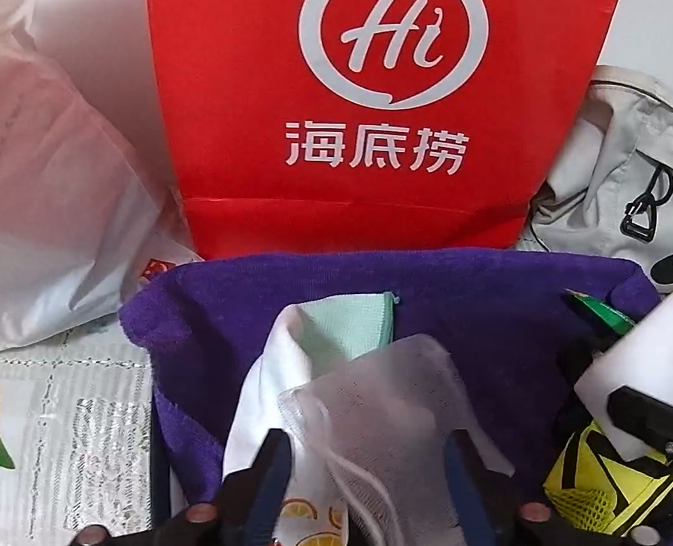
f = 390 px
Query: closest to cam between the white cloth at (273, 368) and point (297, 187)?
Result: white cloth at (273, 368)
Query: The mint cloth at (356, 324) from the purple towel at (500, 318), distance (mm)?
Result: 98
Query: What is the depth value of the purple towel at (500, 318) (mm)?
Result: 233
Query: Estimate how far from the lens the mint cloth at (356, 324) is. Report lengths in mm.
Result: 208
